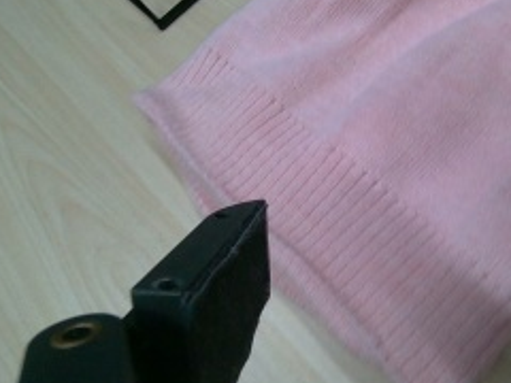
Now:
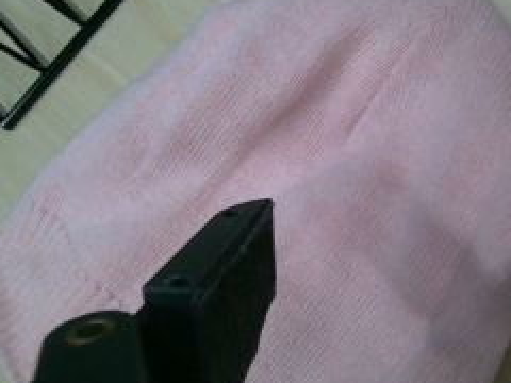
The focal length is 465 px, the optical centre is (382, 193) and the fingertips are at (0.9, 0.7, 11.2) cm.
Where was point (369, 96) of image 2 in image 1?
out of view
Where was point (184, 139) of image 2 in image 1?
out of view
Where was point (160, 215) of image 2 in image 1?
[325, 54]
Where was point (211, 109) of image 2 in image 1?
out of view
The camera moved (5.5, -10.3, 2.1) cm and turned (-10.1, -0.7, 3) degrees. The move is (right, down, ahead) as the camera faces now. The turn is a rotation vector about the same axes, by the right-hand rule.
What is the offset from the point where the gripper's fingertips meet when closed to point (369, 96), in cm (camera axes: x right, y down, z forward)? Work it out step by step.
Same point in image 1: out of view, so can't triangulate
Depth ≈ 15.3 cm
Right of the camera = (x - centre x) * depth / focal length = (369 - 382) * 15.3 / 465 = -0.4 cm
Down from the camera = (y - centre y) * depth / focal length = (96 - 193) * 15.3 / 465 = -3.2 cm
From the fingertips = (right, down, depth) - fingertips = (-0.4, -3.2, 15.3) - (0.9, 0.7, 11.2) = (-1.3, -3.9, 4.1) cm
Would the fingertips close on that exact spot? no
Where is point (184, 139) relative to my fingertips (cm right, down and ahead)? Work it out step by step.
Same point in image 1: out of view, so can't triangulate
Depth ≈ 16.2 cm
Right of the camera = (x - centre x) * depth / focal length = (184 - 382) * 16.2 / 465 = -6.9 cm
Down from the camera = (y - centre y) * depth / focal length = (139 - 193) * 16.2 / 465 = -1.9 cm
From the fingertips = (right, down, depth) - fingertips = (-6.9, -1.9, 16.2) - (0.9, 0.7, 11.2) = (-7.8, -2.6, 5.0) cm
Would the fingertips close on that exact spot? no
